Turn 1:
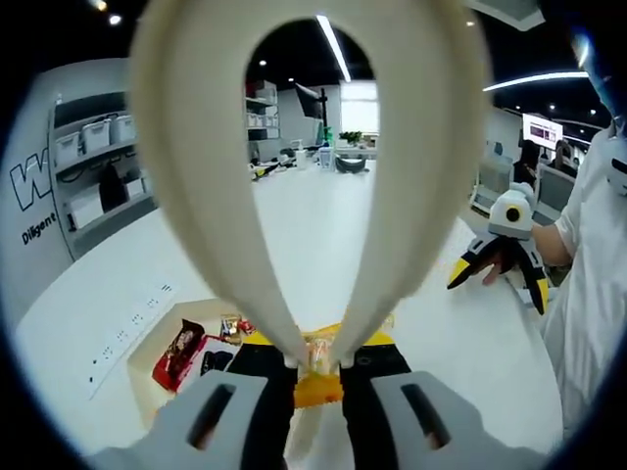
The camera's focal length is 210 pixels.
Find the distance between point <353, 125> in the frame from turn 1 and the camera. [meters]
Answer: 4.16 meters.
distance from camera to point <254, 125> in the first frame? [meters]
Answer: 3.24 meters.
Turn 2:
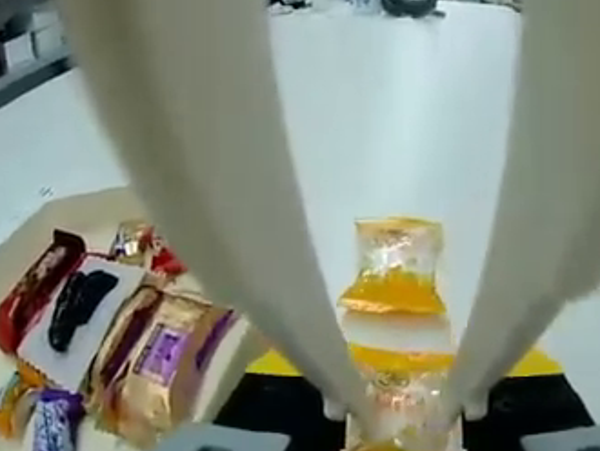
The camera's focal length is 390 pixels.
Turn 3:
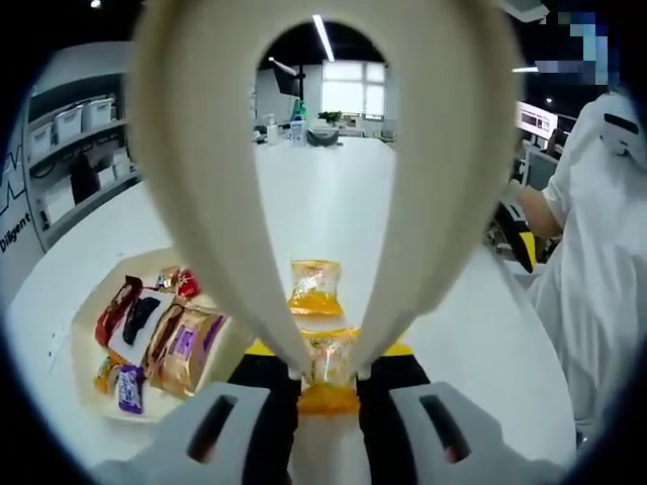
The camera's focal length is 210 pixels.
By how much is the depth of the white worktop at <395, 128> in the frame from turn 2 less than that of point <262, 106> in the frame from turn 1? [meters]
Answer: 3.17 meters.
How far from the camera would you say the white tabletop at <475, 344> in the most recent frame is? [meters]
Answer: 0.14 meters.
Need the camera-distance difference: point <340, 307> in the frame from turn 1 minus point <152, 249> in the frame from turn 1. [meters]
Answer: -0.15 meters.
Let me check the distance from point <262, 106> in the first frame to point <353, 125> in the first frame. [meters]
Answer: 2.04 meters.
